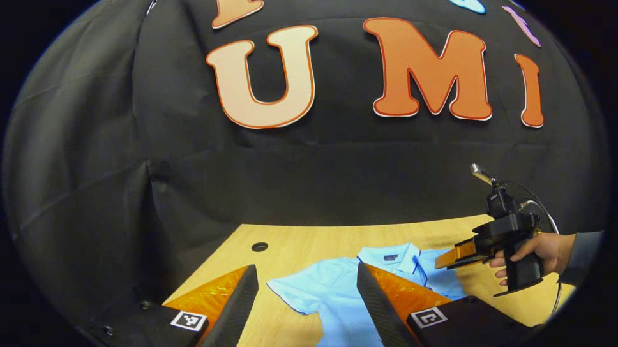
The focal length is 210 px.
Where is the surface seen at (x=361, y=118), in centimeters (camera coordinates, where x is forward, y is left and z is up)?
(49.1, -13.4, 16.0)

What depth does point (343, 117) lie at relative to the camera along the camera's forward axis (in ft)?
1.63

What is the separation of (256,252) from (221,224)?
238 millimetres

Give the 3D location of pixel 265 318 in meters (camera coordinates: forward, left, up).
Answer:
(0.300, 0.084, -0.324)

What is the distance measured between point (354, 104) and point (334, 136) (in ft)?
0.37

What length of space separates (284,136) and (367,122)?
0.742 feet

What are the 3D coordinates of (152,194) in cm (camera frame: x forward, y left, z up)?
(53.0, 51.7, -7.2)

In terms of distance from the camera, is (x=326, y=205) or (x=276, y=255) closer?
(x=276, y=255)

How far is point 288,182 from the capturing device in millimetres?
615

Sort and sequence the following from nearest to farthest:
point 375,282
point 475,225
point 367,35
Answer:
1. point 375,282
2. point 367,35
3. point 475,225

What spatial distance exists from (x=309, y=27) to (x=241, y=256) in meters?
0.75

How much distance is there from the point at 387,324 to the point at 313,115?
20.09 inches

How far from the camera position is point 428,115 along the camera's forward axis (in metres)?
0.45

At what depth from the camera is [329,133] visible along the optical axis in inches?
20.72

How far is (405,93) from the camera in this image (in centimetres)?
43.2

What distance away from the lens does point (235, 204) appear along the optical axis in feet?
2.23

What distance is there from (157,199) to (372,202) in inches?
27.73

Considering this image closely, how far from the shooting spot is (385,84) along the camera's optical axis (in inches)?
17.11

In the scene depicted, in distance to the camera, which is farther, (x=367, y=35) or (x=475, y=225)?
(x=475, y=225)

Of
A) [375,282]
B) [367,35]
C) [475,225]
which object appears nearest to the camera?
[375,282]

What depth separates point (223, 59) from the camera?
477 millimetres

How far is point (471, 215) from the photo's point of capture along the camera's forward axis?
21.62 inches
